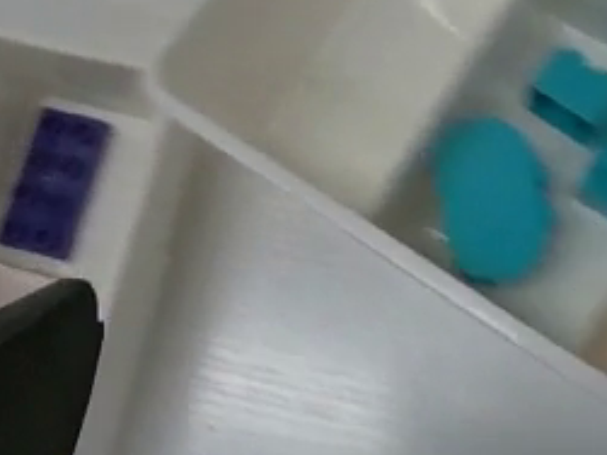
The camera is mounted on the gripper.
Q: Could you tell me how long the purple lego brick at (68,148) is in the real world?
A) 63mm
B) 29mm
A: A
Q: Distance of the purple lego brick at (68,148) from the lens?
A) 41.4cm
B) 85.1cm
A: A
